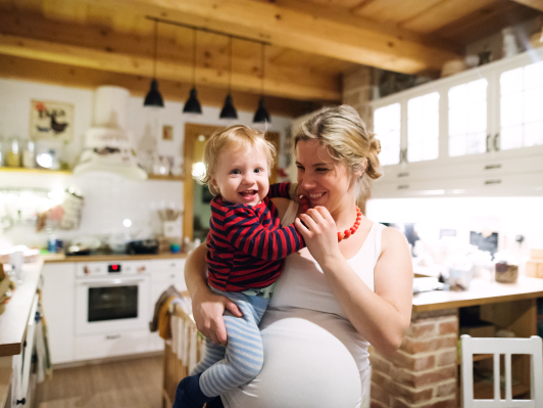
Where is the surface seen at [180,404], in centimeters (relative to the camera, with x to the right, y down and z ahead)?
(-27, 59, 112)

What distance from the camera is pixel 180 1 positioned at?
2.35 m

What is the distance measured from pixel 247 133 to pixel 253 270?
399mm

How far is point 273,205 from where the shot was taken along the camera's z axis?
1236mm

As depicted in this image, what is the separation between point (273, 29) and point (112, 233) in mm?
2951

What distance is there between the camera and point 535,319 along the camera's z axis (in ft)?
7.72

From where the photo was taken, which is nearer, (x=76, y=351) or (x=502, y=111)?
(x=502, y=111)

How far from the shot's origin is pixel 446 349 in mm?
2072

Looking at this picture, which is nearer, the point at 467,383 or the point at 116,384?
the point at 467,383

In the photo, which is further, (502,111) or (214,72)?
(214,72)

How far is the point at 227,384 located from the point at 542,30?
296 cm

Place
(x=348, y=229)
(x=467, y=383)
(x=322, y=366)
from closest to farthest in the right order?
(x=322, y=366) → (x=348, y=229) → (x=467, y=383)

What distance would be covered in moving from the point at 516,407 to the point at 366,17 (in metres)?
2.79

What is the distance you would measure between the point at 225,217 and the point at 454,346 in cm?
172

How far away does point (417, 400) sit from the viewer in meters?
1.95

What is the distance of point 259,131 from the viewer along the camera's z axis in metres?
1.20

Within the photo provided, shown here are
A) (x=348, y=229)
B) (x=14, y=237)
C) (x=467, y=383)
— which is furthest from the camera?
(x=14, y=237)

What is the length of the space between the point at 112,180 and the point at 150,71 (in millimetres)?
1326

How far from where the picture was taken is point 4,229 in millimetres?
3939

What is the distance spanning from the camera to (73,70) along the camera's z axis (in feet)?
13.9

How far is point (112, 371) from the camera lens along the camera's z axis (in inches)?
141

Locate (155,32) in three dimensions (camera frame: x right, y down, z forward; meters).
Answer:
(-1.10, -1.63, 3.60)

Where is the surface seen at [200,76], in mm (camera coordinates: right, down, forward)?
(-745, -1339, 3986)
